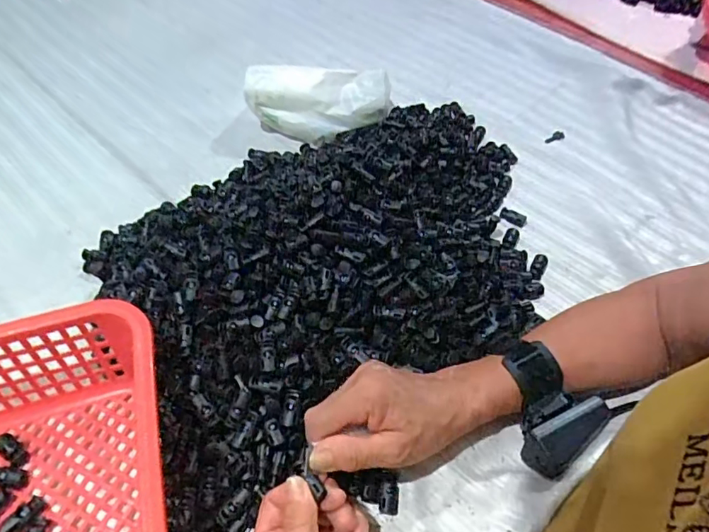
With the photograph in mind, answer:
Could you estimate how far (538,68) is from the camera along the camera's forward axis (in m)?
0.714

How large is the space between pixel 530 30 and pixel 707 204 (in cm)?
38.3

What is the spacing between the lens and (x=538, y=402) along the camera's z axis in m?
0.377

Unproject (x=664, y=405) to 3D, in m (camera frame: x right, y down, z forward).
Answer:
(0.170, 0.077, 0.278)

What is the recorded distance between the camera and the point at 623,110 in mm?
666

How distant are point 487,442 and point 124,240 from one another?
0.374 meters

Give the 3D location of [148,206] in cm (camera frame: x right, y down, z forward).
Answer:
(-21.9, -6.3, 53.6)

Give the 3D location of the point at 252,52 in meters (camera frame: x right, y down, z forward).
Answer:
(-0.142, -0.298, 0.705)

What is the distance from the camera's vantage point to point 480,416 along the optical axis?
360mm

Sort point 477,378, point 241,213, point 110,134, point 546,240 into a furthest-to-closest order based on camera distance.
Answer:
point 110,134
point 546,240
point 241,213
point 477,378

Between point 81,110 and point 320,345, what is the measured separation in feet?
1.504

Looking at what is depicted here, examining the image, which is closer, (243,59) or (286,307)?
(286,307)

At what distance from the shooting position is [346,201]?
18.34 inches

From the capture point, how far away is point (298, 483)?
0.319m

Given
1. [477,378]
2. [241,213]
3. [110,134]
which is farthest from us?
[110,134]

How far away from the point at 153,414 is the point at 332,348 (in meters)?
0.140

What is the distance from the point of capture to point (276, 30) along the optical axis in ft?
2.383

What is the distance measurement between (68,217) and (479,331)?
432 mm

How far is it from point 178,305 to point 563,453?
314 mm

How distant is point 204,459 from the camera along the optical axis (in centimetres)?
36.2

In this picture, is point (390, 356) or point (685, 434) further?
point (390, 356)

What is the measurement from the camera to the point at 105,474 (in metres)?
0.372

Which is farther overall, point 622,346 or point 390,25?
point 390,25
